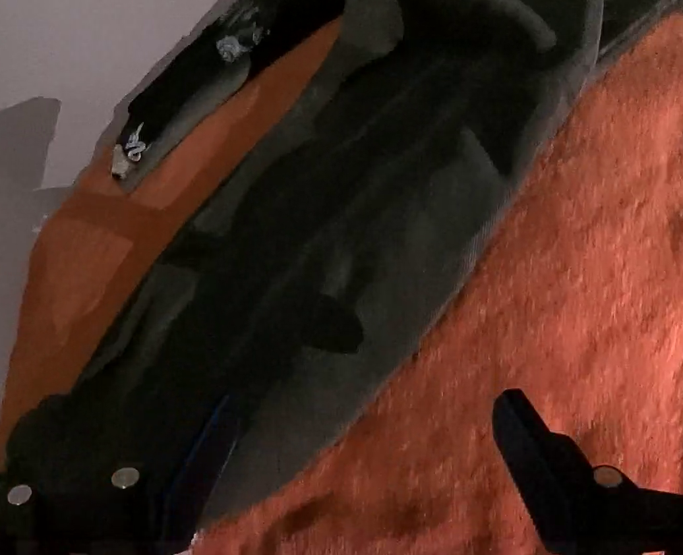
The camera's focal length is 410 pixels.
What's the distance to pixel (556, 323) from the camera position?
It's roughly 13.6cm from the lens.

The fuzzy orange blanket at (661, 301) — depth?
11.3cm from the camera.

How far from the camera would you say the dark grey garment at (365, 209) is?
Depth: 21.3cm.

